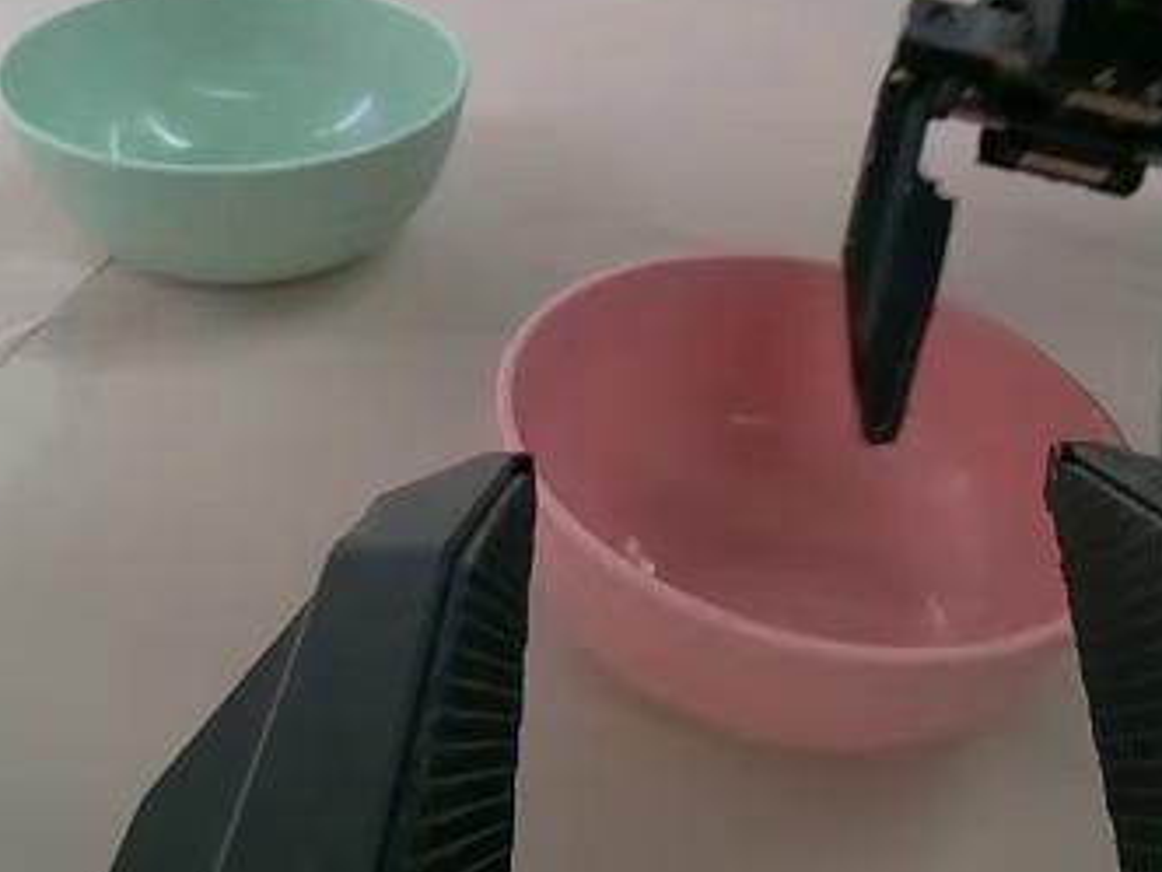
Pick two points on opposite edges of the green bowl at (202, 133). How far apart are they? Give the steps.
Real size: about 12.1 cm
Edges: (12, 133), (453, 133)
Size in pixels = 453 - 12 = 441 px
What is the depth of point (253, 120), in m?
0.472
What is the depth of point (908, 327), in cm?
29.5
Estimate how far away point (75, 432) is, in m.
0.357
